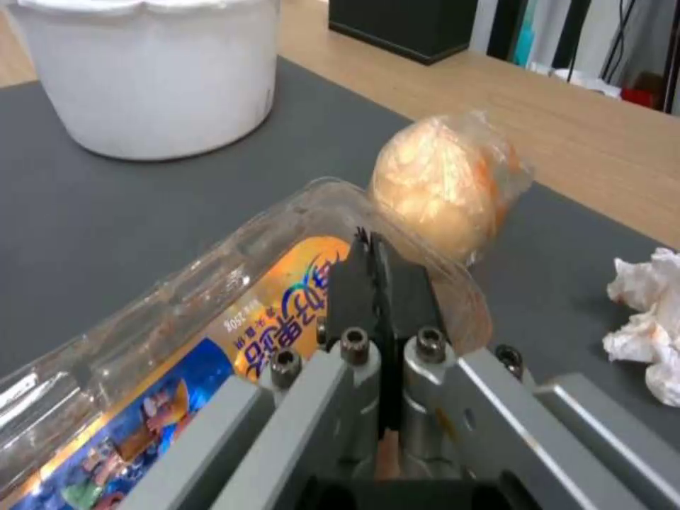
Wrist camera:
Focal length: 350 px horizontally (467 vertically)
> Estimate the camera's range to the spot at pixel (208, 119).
275 millimeters
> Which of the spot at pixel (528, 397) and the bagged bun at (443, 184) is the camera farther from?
the bagged bun at (443, 184)
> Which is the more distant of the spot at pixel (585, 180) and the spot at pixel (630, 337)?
the spot at pixel (585, 180)
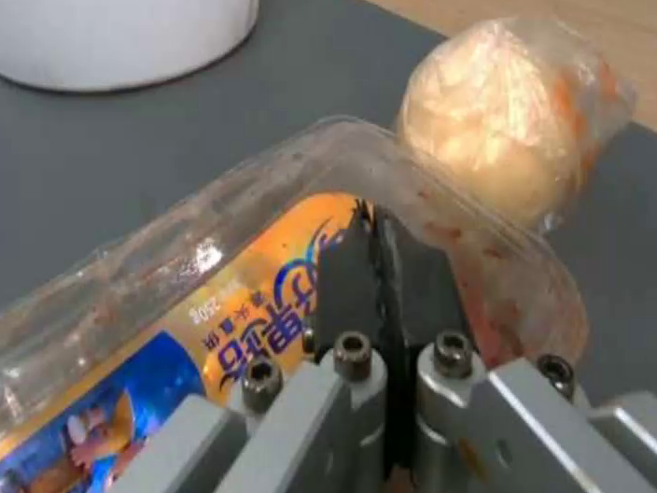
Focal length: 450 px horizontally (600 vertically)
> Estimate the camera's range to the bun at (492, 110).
174 millimeters
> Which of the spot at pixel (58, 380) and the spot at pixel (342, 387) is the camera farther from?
the spot at pixel (58, 380)
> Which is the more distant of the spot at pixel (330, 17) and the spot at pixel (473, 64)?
the spot at pixel (330, 17)
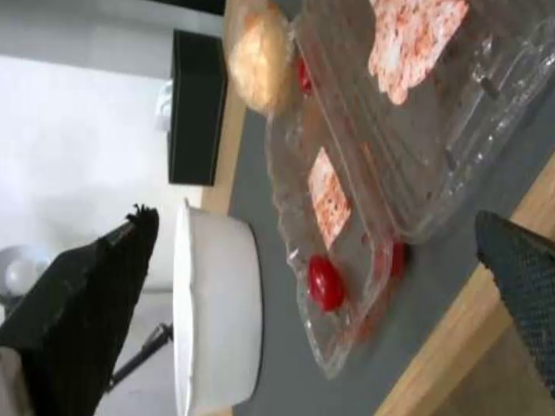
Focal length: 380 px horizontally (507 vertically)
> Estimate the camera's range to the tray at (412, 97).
220 millimeters
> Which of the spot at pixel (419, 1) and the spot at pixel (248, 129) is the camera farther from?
the spot at pixel (248, 129)
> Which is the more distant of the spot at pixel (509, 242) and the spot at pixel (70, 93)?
the spot at pixel (70, 93)
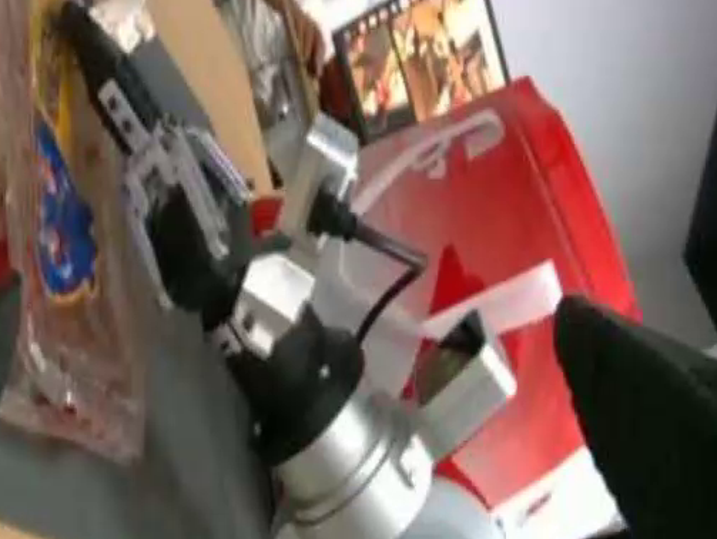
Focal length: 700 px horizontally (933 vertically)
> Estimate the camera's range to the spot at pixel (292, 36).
1884 millimeters
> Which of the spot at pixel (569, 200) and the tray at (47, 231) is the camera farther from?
the spot at pixel (569, 200)
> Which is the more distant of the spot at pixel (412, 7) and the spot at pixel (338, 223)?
the spot at pixel (412, 7)
